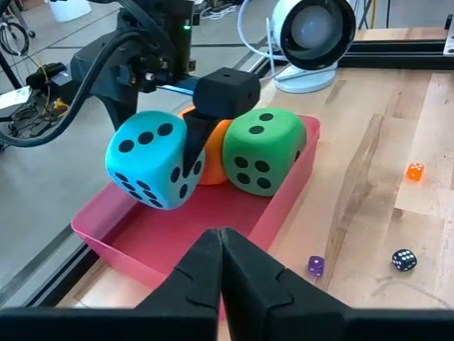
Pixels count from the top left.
7 centimeters of clearance, enough for the teal die @ [144, 153]? Answer in JSON. Answer: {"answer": false}
Tell me: the teal die @ [144, 153] or the pink tray @ [142, 236], which is nearer the camera? Answer in JSON. Answer: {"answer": "teal die"}
